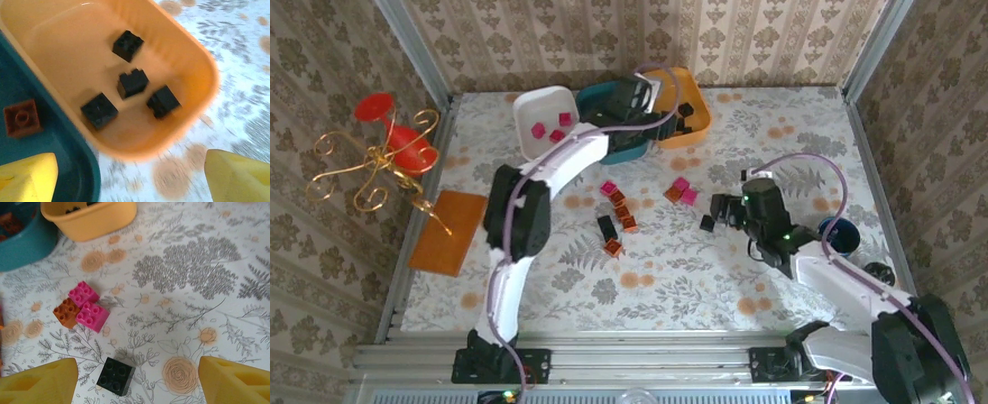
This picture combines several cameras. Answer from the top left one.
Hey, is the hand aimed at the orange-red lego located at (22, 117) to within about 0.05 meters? No
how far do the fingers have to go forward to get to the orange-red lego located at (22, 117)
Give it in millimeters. 104 millimeters
